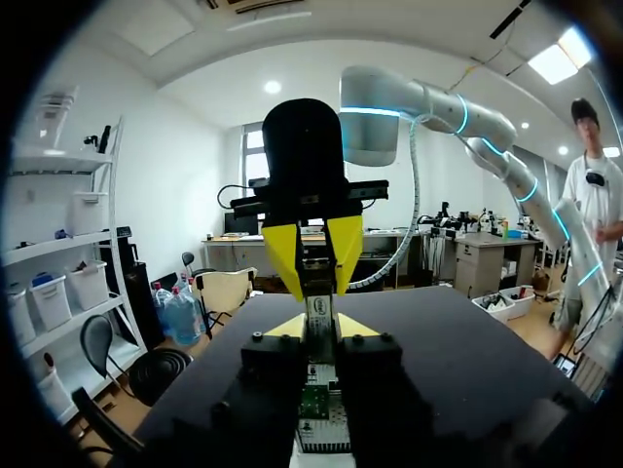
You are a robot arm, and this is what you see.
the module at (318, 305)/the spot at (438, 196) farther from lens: the spot at (438, 196)
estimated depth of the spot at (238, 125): 286 cm
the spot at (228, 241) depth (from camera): 241 cm
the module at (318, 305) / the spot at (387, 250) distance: 280 cm
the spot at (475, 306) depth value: 44 cm
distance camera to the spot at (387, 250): 275 cm
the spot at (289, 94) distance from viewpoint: 212 cm
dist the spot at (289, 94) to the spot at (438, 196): 255 cm
